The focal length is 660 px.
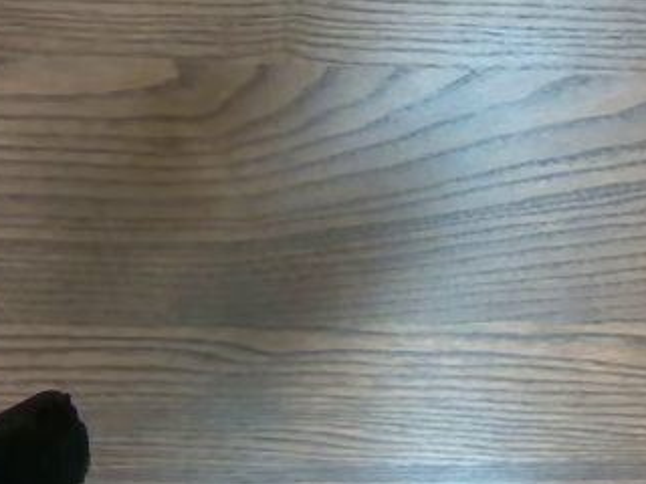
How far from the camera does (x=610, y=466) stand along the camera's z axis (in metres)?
0.324

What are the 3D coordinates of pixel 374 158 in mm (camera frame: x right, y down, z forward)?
(24, -38, 298)

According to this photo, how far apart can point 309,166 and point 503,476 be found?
18.1cm

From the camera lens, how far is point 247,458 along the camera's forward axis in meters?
0.329

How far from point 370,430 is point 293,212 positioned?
0.370 ft

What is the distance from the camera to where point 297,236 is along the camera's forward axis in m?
0.307

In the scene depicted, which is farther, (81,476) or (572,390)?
(572,390)

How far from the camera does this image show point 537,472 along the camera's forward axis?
32.6cm

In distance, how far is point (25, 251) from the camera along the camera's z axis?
0.313 metres

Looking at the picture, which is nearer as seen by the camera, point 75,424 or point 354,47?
point 75,424

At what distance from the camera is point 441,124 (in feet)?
0.962

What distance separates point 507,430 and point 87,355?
204 mm

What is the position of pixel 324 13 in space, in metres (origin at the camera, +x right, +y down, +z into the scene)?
(0.001, -0.102, 0.286)

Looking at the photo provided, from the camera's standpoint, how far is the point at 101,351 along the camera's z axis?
12.64 inches

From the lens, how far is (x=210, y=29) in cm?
28.9

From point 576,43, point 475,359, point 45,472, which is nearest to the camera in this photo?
point 45,472

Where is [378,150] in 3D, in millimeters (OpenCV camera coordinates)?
(26, -42, 297)

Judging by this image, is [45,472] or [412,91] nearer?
[45,472]

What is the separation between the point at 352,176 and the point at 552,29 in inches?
4.45

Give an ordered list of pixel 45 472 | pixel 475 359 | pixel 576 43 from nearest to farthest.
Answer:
1. pixel 45 472
2. pixel 576 43
3. pixel 475 359

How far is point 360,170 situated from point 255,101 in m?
0.056

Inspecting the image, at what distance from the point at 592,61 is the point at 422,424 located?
7.50 inches

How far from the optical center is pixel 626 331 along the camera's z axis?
1.015 feet
